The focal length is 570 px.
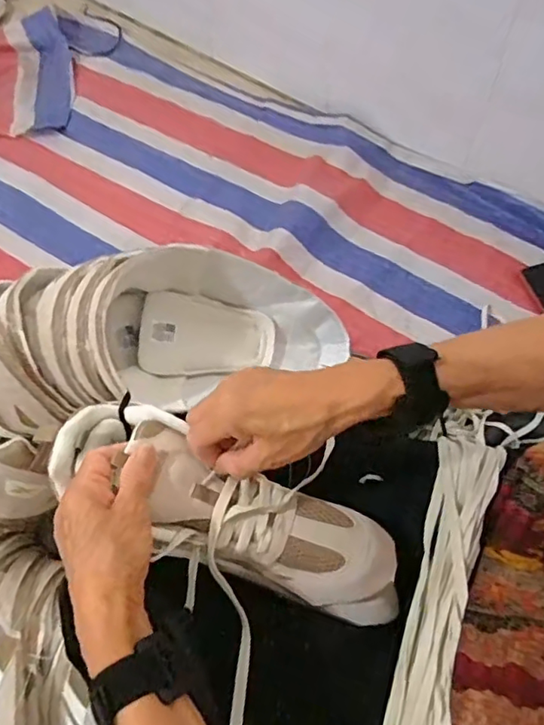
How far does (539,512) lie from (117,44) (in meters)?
1.217

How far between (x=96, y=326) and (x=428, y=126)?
824 mm

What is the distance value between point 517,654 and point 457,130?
3.100 feet

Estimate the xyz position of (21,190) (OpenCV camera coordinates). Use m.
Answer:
(-0.456, -0.313, 1.030)

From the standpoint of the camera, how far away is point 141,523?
354mm

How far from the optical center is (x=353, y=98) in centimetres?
104.2

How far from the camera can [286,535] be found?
40.6 cm

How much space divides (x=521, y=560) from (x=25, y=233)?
93.3 centimetres

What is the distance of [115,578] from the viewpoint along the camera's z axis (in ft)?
1.067

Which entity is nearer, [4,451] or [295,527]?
[295,527]

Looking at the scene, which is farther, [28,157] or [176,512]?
[28,157]

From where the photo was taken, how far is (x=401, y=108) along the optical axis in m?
1.025

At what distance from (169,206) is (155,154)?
130 mm

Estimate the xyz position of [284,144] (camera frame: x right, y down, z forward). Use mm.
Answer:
(23, -402, 1043)

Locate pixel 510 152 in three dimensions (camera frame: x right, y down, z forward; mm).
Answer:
(437, -384, 1036)

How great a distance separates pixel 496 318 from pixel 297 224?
347 mm

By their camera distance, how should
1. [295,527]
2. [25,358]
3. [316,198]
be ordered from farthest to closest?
[316,198] → [25,358] → [295,527]

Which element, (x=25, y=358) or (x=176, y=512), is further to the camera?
(x=25, y=358)

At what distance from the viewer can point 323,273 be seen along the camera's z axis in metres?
0.913

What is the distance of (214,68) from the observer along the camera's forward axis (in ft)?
3.743

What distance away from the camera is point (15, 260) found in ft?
3.154

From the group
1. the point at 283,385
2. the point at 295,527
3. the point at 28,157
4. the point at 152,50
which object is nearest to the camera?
the point at 283,385

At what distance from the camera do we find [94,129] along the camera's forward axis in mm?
1095
